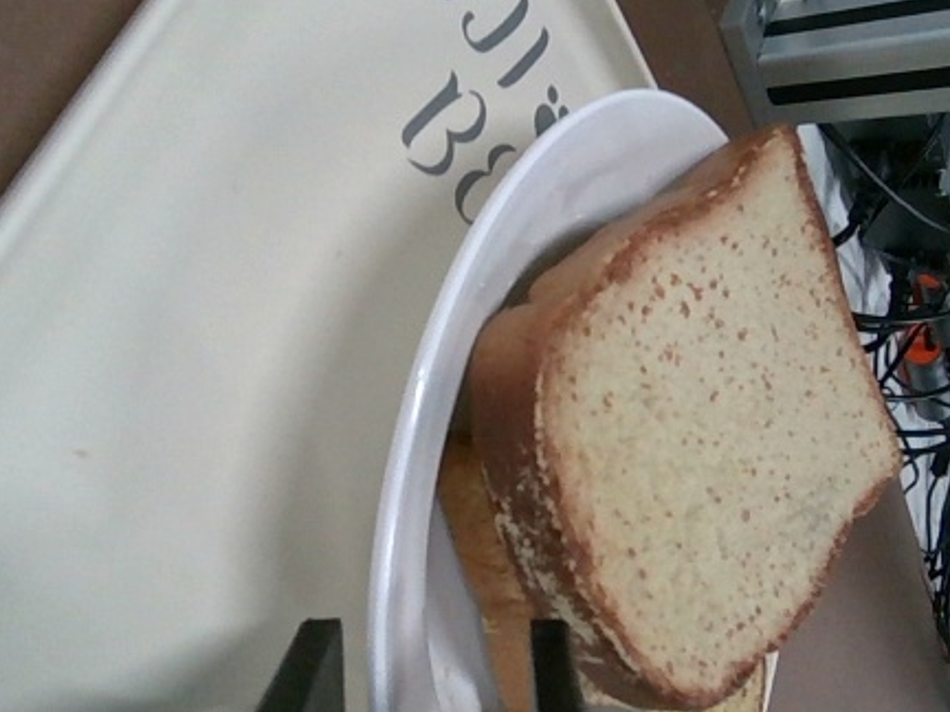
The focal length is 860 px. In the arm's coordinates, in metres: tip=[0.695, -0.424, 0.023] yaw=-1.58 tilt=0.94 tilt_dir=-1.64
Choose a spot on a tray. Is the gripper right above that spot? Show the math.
Tray: pixel (111, 425)
Going straight down, the gripper lands at: (435, 668)
Gap right in the picture ≈ -0.047 m
Gap up in the picture ≈ 0.055 m
Picture right, in the arm's axes = (cos(yaw), sin(yaw)) = (cos(-1.58), sin(-1.58)) = (-0.009, -1.000)
Picture up, in the arm's axes = (-sin(yaw), cos(yaw)) = (1.000, -0.009)
Move = gap right × picture right + gap up × picture up = -0.047 × (-0.009, -1.000) + 0.055 × (1.000, -0.009) = (0.055, 0.047) m
Goal = tip + move = (0.695, -0.424) + (0.055, 0.047) = (0.750, -0.377) m
Distance to move = √(0.055² + 0.047²) = 0.072 m
Lined up (within 0.02 m)? 0.072 ≥ 0.02, so no
